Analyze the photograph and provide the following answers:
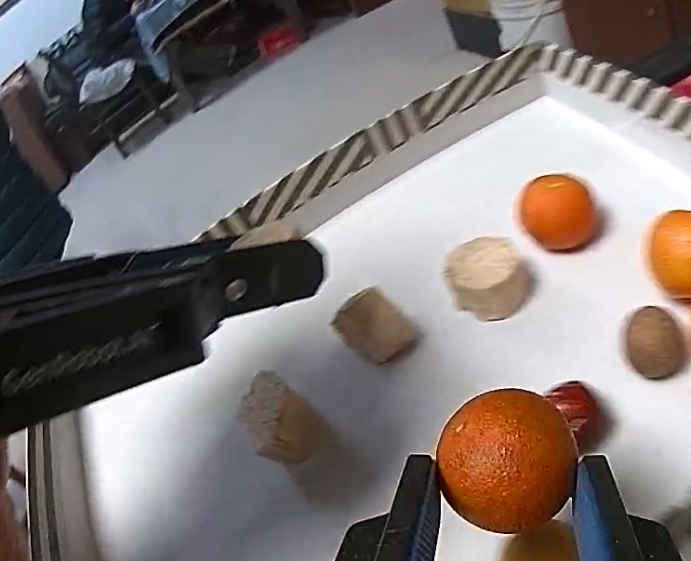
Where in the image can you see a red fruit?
[576, 404]

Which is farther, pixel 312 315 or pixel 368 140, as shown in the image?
pixel 368 140

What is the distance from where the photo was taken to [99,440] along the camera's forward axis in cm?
27.5

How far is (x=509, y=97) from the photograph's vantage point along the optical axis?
29.9cm

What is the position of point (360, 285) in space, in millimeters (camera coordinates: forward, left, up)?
(261, -7, -2)

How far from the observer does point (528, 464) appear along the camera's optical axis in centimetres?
10.3

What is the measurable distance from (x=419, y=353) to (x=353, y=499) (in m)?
0.06

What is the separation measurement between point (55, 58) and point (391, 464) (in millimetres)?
4420

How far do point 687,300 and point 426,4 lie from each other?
339.5 centimetres

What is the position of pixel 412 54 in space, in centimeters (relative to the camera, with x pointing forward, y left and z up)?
(257.7, -27.1, 107.4)

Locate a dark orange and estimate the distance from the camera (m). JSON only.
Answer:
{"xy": [508, 471], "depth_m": 0.104}

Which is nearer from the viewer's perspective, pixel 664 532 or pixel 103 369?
pixel 664 532

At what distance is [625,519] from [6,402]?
0.364 ft

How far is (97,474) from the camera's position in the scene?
260mm

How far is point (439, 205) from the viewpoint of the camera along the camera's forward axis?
277 mm

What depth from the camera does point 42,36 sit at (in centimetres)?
385.6

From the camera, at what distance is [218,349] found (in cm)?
27.4

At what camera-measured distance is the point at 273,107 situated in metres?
2.87

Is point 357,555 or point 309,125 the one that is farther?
point 309,125
